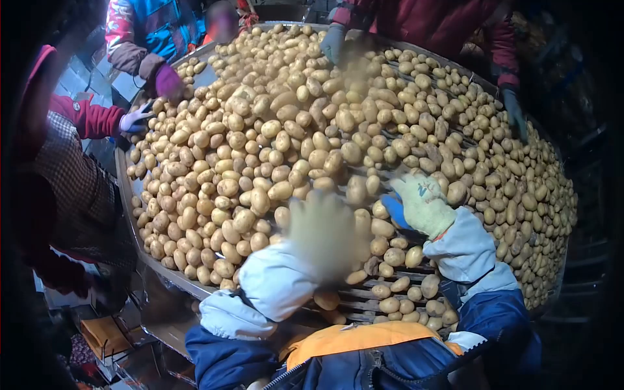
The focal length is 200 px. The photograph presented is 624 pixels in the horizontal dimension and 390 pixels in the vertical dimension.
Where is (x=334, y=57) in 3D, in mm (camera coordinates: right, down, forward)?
(69, -420, 522)

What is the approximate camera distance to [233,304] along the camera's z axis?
253 millimetres

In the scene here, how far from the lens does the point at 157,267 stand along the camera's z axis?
0.397 metres

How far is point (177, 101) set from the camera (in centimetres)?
53.9

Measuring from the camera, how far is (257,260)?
0.305 m

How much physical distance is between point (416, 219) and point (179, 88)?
79.6 centimetres

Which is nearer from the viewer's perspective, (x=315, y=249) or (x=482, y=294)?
(x=482, y=294)

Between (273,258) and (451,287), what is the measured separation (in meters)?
0.326

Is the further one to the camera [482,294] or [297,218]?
[297,218]

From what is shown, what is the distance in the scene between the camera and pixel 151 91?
0.575 meters

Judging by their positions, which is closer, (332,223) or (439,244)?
(439,244)

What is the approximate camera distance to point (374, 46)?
1.953ft

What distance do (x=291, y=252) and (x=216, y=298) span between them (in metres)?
0.151

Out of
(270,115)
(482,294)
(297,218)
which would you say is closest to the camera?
(482,294)

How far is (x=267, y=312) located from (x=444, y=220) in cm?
31.9

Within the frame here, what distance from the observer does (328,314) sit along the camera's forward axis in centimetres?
38.2

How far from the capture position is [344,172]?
1.549 ft

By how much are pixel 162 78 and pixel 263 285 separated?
28.58 inches

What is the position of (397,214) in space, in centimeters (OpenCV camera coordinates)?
(16.1, 4.3, 35.5)

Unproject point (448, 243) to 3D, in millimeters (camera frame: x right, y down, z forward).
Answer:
(214, 82, 252)

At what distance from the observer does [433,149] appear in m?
0.460

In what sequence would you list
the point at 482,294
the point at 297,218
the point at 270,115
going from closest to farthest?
the point at 482,294, the point at 297,218, the point at 270,115

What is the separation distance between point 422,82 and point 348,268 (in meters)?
0.606
